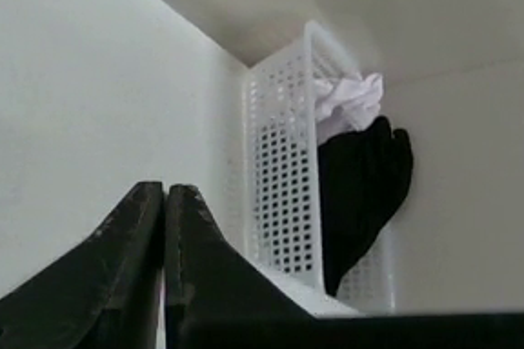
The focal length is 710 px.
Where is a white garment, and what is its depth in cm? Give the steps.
Position in the image: (346, 102)
Edges: (347, 78), (351, 129)
Size in pixels = sqrt((351 - 347)**2 + (129 - 78)**2) = 51 px
Physical size ~ 7.0 cm
Depth = focal length * physical size / size in pixels = 710 * 7.0 / 51 = 97.5 cm
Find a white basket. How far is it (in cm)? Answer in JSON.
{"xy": [281, 100], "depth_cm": 83.2}
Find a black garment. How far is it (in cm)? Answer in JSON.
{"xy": [366, 166], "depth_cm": 93.1}
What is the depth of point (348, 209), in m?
0.908
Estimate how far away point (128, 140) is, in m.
0.655
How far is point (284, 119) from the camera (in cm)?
81.6
